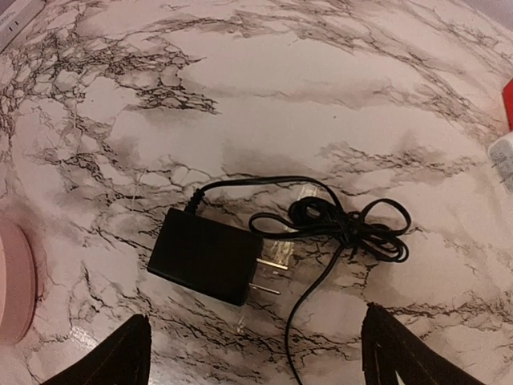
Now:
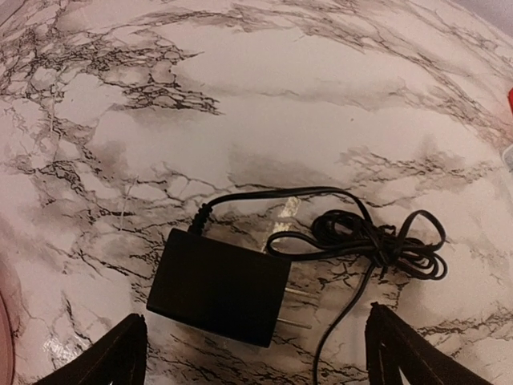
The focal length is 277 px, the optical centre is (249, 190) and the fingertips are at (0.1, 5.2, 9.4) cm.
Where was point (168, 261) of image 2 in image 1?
[165, 234]
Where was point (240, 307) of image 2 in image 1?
[219, 271]
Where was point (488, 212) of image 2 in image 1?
[466, 205]
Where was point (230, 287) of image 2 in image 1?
[213, 255]
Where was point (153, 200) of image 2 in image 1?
[159, 186]
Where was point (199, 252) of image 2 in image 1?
[190, 227]
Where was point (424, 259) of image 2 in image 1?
[388, 243]
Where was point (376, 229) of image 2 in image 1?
[344, 214]
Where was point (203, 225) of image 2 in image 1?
[196, 206]
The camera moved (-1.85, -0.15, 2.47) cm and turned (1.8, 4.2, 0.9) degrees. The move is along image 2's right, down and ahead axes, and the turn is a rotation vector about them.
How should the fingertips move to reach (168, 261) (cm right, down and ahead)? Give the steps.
Same point in image 1: (165, 234)
Lens distortion: small
Without the rotation = (165, 234) rotated by (-1.8, -4.2, -0.9) degrees = (143, 246)
Disparity in x = 143 − 168 = -25 px
Pixels from centre = 143 − 249 = -106 px
Depth = (focal length × move right − pixels from centre × move ahead) ÷ disparity = (277 × (-1.85) − (-106) × 2.47) ÷ (-25) = (-512.45 − (-261.82)) ÷ (-25) = -250.63 ÷ (-25) = 10.0 cm
Right of the camera ≈ -3.1 cm
Down from the camera ≈ 2.7 cm
Offset = (right, down, depth) − fingertips = (-3.1, 2.7, 10.0) − (0.1, 5.2, 9.4) = (-3.2, -2.5, 0.6) cm
Between the fingers? no
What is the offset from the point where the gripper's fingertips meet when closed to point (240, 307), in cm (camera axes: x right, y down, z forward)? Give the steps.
Same point in image 1: (219, 271)
Lens distortion: small
Without the rotation = (219, 271) rotated by (-1.8, -4.2, -0.9) degrees = (199, 282)
Disparity in x = 199 − 240 = -41 px
Pixels from centre = 199 − 249 = -50 px
Depth = (focal length × move right − pixels from centre × move ahead) ÷ disparity = (277 × (-1.85) − (-50) × 2.47) ÷ (-41) = (-512.45 − (-123.5)) ÷ (-41) = -388.95 ÷ (-41) = 9.5 cm
Right of the camera ≈ -0.3 cm
Down from the camera ≈ 4.2 cm
Offset = (right, down, depth) − fingertips = (-0.3, 4.2, 9.5) − (0.1, 5.2, 9.4) = (-0.4, -1.0, 0.1) cm
Between the fingers? maybe
